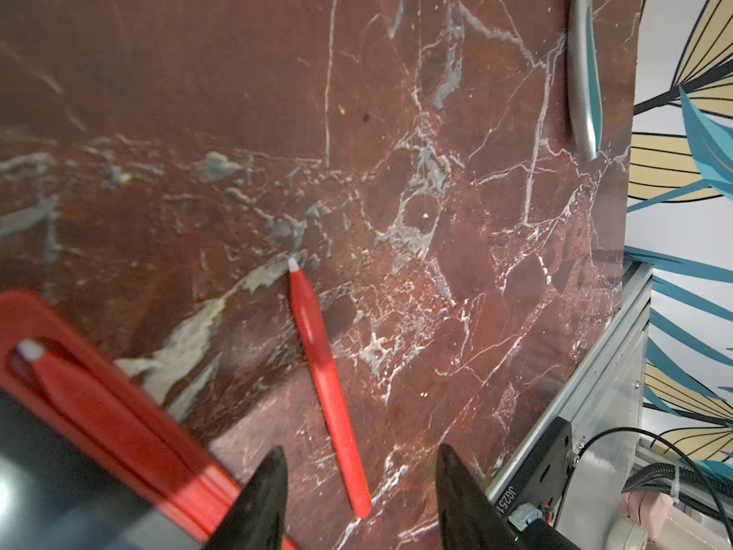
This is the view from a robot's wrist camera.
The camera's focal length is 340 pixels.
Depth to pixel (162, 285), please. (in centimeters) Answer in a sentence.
Pixel (162, 285) sits 8.8cm from the camera.
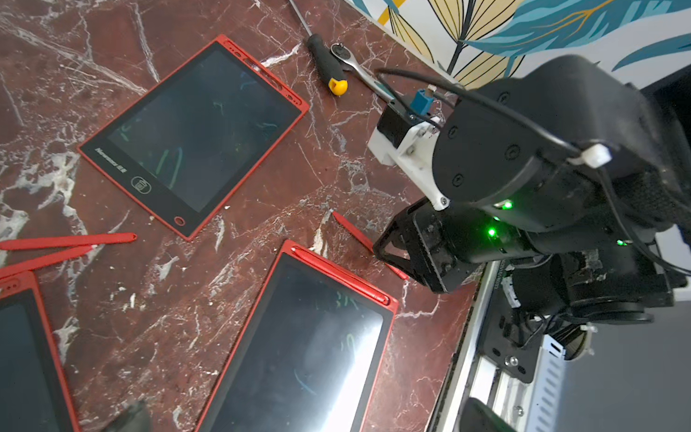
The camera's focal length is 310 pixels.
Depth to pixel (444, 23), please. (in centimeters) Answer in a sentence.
Pixel (444, 23) sits 55.4cm from the camera.
